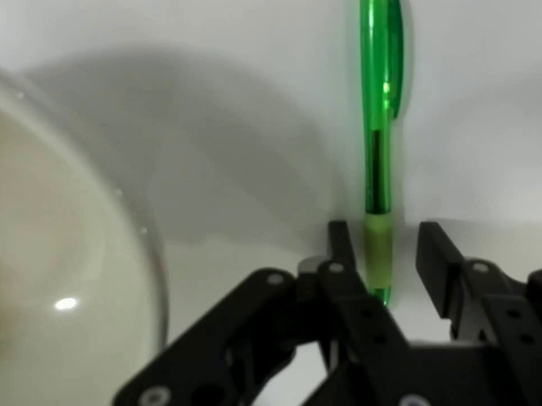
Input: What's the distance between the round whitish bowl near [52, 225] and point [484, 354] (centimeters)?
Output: 14.6
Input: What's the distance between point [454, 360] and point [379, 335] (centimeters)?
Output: 1.8
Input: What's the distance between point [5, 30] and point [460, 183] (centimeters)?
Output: 17.1
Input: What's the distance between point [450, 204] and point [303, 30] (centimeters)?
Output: 9.0
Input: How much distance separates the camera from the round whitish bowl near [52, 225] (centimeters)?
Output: 15.8
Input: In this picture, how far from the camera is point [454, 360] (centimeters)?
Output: 8.8
